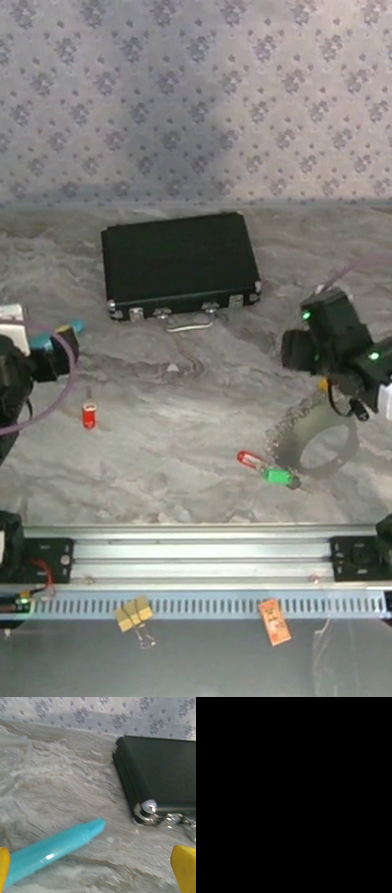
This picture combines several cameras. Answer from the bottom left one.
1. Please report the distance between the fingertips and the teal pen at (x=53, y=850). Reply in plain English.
The fingertips are 131mm from the teal pen at (x=53, y=850).
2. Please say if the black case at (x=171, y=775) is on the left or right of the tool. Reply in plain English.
Going by the photo, right.
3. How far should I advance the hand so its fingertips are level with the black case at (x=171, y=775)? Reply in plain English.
211mm forward.
